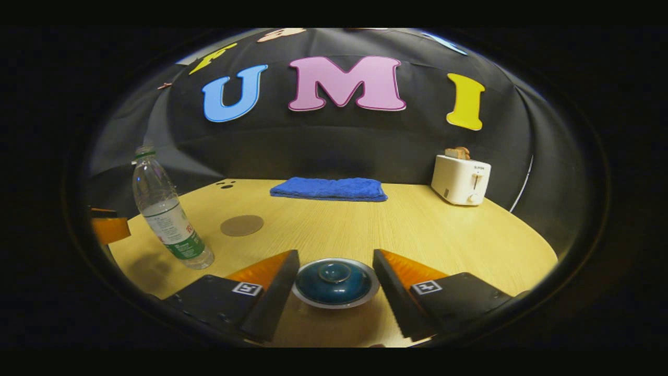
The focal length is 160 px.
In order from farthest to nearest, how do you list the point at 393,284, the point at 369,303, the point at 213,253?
the point at 213,253 → the point at 369,303 → the point at 393,284

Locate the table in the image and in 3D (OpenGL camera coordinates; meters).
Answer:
[444, 229], at (0.233, -0.069, -0.266)

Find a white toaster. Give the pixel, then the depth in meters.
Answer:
(460, 179), 0.328 meters

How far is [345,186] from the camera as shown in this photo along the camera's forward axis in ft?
1.56

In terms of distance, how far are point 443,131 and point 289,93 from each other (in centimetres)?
54.7

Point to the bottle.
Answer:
(166,214)

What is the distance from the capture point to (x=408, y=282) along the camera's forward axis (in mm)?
81

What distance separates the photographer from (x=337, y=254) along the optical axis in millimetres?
223

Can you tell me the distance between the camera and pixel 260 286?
7.1 cm

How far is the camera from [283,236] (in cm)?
26.5

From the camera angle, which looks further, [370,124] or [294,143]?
[294,143]

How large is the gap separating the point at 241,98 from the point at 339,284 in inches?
27.08

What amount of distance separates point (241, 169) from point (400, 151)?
0.65m

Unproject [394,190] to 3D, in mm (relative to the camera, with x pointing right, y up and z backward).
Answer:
(197, 38, -491)

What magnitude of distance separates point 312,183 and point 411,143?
0.37 metres

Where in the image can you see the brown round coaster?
(241, 224)

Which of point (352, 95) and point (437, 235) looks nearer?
point (437, 235)

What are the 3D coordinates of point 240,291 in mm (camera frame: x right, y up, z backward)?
(-54, -59, -61)

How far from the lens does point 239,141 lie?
1.684 ft

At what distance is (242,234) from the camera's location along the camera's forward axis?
0.851 feet

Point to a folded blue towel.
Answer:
[328,189]

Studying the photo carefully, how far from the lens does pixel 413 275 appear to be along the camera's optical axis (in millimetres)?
90
